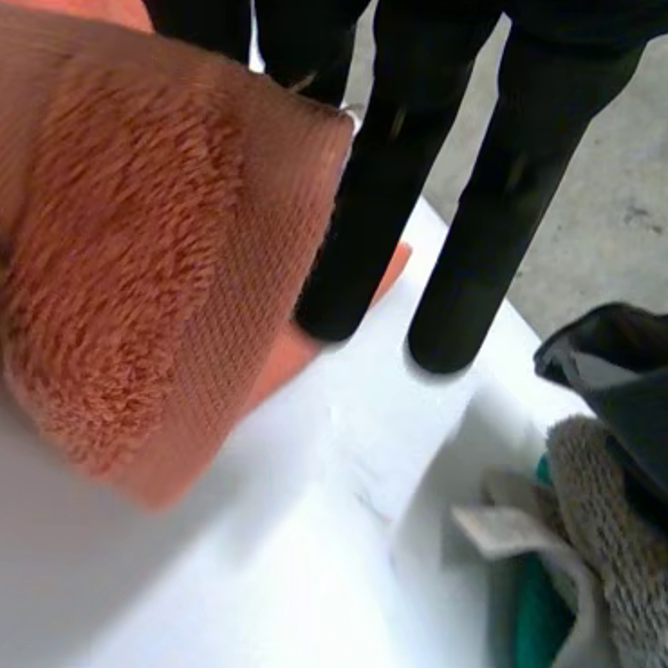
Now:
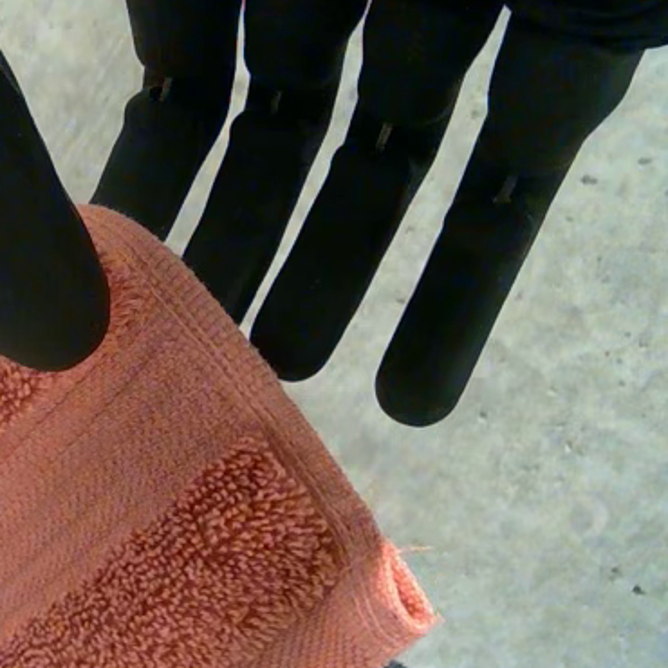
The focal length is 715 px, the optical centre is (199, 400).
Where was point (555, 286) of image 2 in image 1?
out of view
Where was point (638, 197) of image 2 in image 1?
out of view
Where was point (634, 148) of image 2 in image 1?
out of view
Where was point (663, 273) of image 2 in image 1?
out of view
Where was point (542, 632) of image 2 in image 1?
out of view
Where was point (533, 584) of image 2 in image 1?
out of view
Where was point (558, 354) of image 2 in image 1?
out of view
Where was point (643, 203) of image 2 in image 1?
out of view
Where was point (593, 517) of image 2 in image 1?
out of view
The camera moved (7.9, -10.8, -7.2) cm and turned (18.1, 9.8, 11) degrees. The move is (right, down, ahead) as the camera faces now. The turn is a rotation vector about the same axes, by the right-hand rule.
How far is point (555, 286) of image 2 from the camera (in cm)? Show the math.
Match in image 1: out of view, so can't triangulate
Estimated depth ≈ 57.5 cm
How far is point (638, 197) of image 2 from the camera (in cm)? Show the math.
Match in image 1: out of view, so can't triangulate
Estimated depth ≈ 54.7 cm
